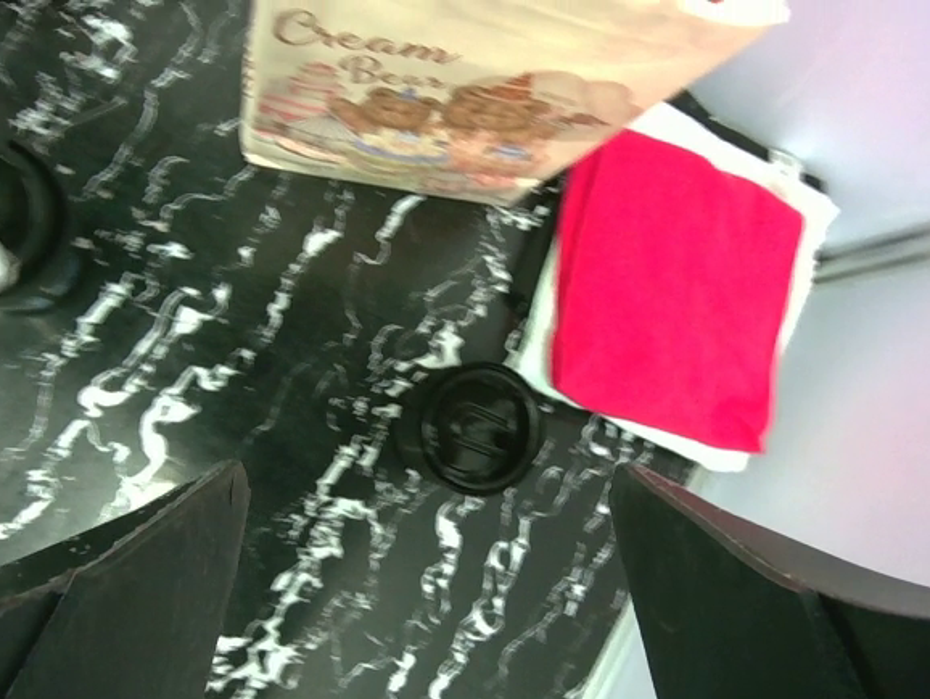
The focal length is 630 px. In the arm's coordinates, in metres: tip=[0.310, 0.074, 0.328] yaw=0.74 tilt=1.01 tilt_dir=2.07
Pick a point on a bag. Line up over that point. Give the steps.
Bag: pixel (469, 100)
Spot straight below the gripper: (271, 461)
Gap right in the picture: about 0.084 m
Gap up in the picture: about 0.198 m
Picture right, in the arm's axes = (cos(yaw), sin(yaw)) = (cos(0.74), sin(0.74)) = (0.738, 0.674)
Picture up, in the arm's axes = (-sin(yaw), cos(yaw)) = (-0.674, 0.738)
Move = gap right * picture right + gap up * picture up = 0.084 * (0.738, 0.674) + 0.198 * (-0.674, 0.738) = (-0.071, 0.203) m
Target = tip + move = (0.310, 0.074) + (-0.071, 0.203) = (0.239, 0.277) m
Distance to move = sqrt((-0.071)^2 + 0.203^2) = 0.215 m
Lined up already (within 0.02 m)? 0.215 >= 0.02, so no
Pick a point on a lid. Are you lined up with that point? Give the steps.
Lid: pixel (480, 419)
Spot straight below the gripper: (271, 461)
Gap right in the picture: about 0.133 m
Gap up in the picture: about 0.028 m
Picture right, in the arm's axes = (cos(yaw), sin(yaw)) = (cos(0.74), sin(0.74)) = (0.738, 0.674)
Picture up, in the arm's axes = (-sin(yaw), cos(yaw)) = (-0.674, 0.738)
Move = gap right * picture right + gap up * picture up = 0.133 * (0.738, 0.674) + 0.028 * (-0.674, 0.738) = (0.079, 0.110) m
Target = tip + move = (0.310, 0.074) + (0.079, 0.110) = (0.389, 0.184) m
Distance to move = sqrt(0.079^2 + 0.110^2) = 0.135 m
Lined up (within 0.02 m)? 0.135 >= 0.02, so no
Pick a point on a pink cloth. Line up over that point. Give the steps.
Pink cloth: pixel (676, 248)
Spot straight below the gripper: (271, 461)
Gap right in the picture: about 0.307 m
Gap up in the picture: about 0.168 m
Picture right, in the arm's axes = (cos(yaw), sin(yaw)) = (cos(0.74), sin(0.74)) = (0.738, 0.674)
Picture up, in the arm's axes = (-sin(yaw), cos(yaw)) = (-0.674, 0.738)
Move = gap right * picture right + gap up * picture up = 0.307 * (0.738, 0.674) + 0.168 * (-0.674, 0.738) = (0.113, 0.331) m
Target = tip + move = (0.310, 0.074) + (0.113, 0.331) = (0.423, 0.405) m
Distance to move = sqrt(0.113^2 + 0.331^2) = 0.350 m
Lined up already (within 0.02 m)? 0.350 >= 0.02, so no
